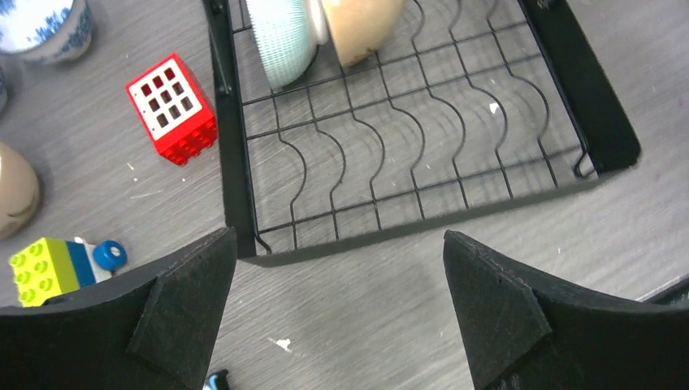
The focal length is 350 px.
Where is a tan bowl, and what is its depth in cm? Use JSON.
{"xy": [362, 19], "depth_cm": 26.6}
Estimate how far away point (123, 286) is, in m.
0.09
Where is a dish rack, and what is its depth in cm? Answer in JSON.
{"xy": [470, 126], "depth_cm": 31.8}
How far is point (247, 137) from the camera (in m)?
0.35
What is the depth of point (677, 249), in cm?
26.4
